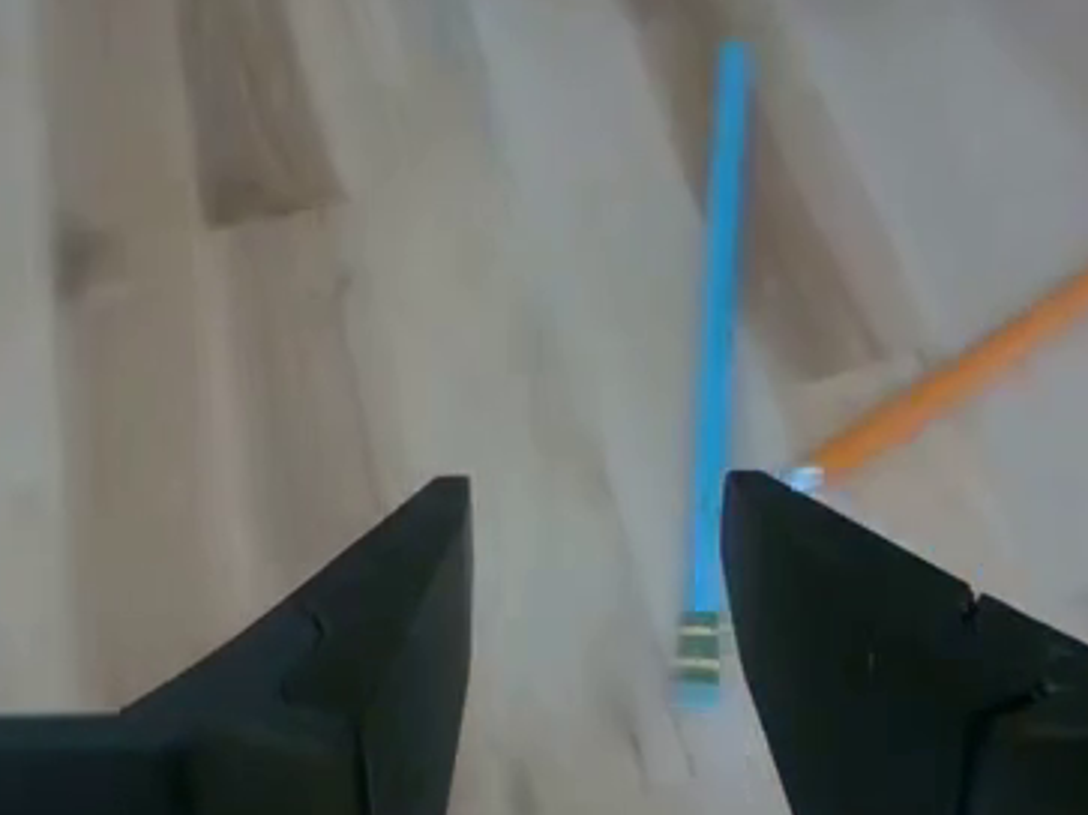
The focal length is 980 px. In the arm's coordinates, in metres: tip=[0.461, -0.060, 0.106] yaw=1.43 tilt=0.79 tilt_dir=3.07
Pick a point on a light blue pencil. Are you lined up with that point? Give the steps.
Light blue pencil: pixel (717, 334)
Going straight down, the gripper lands at: (591, 643)
Error right in the image: about 0.033 m
Error up in the image: about 0.072 m
Image right, in the arm's axes = (cos(yaw), sin(yaw)) = (cos(1.43), sin(1.43)) = (0.140, 0.990)
Image up, in the arm's axes = (-sin(yaw), cos(yaw)) = (-0.990, 0.140)
Move = error right * image right + error up * image up = 0.033 * (0.140, 0.990) + 0.072 * (-0.990, 0.140) = (-0.067, 0.043) m
Goal = tip + move = (0.461, -0.060) + (-0.067, 0.043) = (0.394, -0.017) m
Distance to move = sqrt((-0.067)^2 + 0.043^2) = 0.080 m
Lined up (within 0.02 m)? 0.080 >= 0.02, so no
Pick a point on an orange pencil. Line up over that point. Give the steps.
Orange pencil: pixel (1059, 310)
Going straight down, the gripper lands at: (591, 643)
Error right in the image: about 0.115 m
Error up in the image: about 0.076 m
Image right, in the arm's axes = (cos(yaw), sin(yaw)) = (cos(1.43), sin(1.43)) = (0.140, 0.990)
Image up, in the arm's axes = (-sin(yaw), cos(yaw)) = (-0.990, 0.140)
Move = error right * image right + error up * image up = 0.115 * (0.140, 0.990) + 0.076 * (-0.990, 0.140) = (-0.059, 0.124) m
Goal = tip + move = (0.461, -0.060) + (-0.059, 0.124) = (0.402, 0.064) m
Distance to move = sqrt((-0.059)^2 + 0.124^2) = 0.137 m
Lined up before moving (within 0.02 m)? 0.137 >= 0.02, so no
